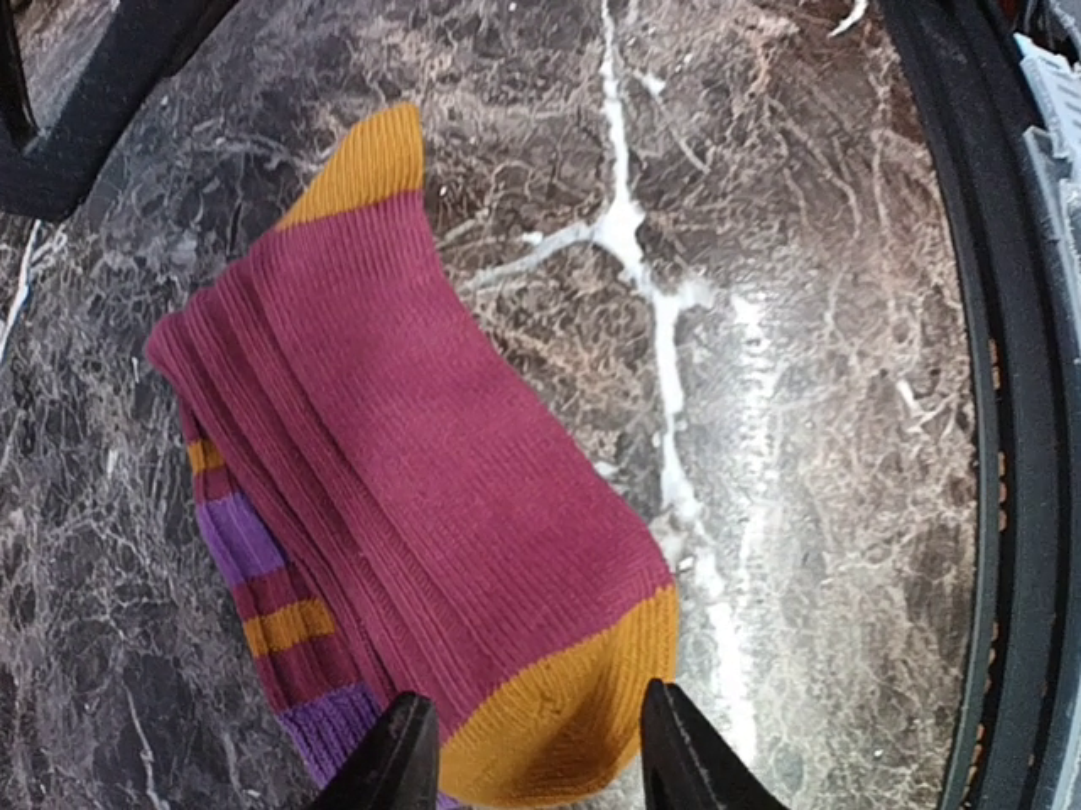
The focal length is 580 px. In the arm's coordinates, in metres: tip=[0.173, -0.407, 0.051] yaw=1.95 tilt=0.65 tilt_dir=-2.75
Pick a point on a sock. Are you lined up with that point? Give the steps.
Sock: at (467, 544)
Going straight down, the gripper lands at: (540, 683)
Gap right in the image: about -0.016 m
Gap up in the image: about 0.031 m
Image right, in the arm's axes = (cos(yaw), sin(yaw)) = (cos(1.95), sin(1.95)) = (-0.370, 0.929)
Image up, in the arm's axes = (-sin(yaw), cos(yaw)) = (-0.929, -0.370)
Move = gap right * image right + gap up * image up = -0.016 * (-0.370, 0.929) + 0.031 * (-0.929, -0.370) = (-0.023, -0.026) m
New position = tip + move = (0.173, -0.407) + (-0.023, -0.026) = (0.150, -0.433) m
Length of the move = sqrt((-0.023)^2 + (-0.026)^2) = 0.035 m
Lined up (within 0.02 m)? 0.035 >= 0.02, so no
